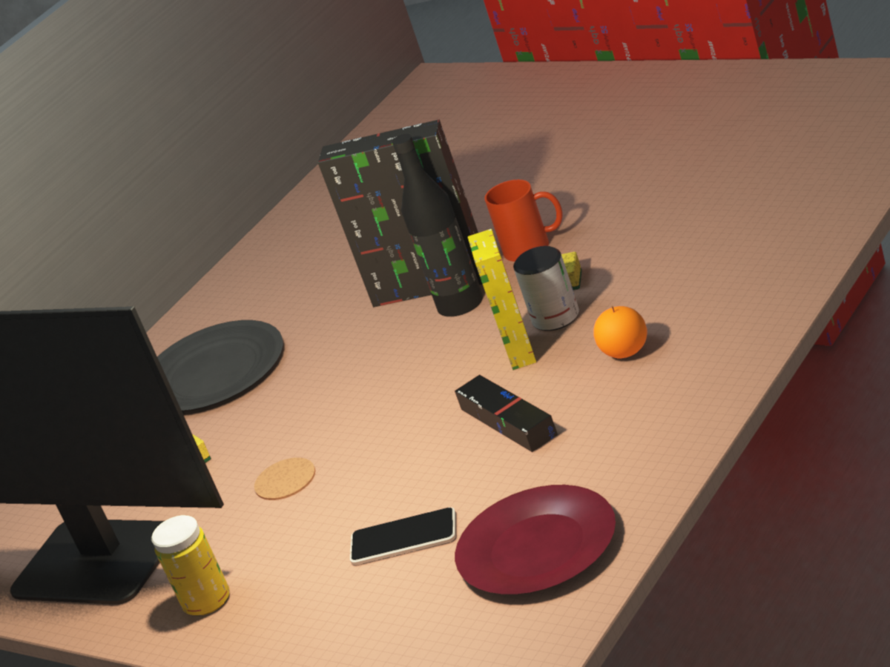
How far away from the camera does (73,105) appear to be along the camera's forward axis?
131.17 inches

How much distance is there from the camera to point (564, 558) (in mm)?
2654

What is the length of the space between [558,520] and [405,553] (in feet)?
0.695

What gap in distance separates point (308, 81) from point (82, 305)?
2.258 feet

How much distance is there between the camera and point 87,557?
297.4 cm

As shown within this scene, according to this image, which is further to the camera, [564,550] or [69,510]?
[69,510]

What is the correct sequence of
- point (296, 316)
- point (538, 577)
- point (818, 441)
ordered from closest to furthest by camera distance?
point (538, 577) → point (296, 316) → point (818, 441)

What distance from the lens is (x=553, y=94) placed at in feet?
12.436

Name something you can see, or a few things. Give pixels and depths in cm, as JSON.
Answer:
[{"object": "phone", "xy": [403, 536], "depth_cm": 279.1}, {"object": "plate", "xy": [219, 361], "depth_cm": 334.0}]

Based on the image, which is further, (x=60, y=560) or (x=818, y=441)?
(x=818, y=441)

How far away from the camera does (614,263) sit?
3.230 m

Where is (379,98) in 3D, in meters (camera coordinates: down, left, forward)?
(-0.450, 0.126, 3.985)

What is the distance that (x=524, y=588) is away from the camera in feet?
8.563

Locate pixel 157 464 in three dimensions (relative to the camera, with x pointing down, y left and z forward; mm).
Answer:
(175, 385, 2785)

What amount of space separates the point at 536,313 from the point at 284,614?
647 mm

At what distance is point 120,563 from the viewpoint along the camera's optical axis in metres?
2.936

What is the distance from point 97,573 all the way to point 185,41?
1.030 m

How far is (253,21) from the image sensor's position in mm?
3673
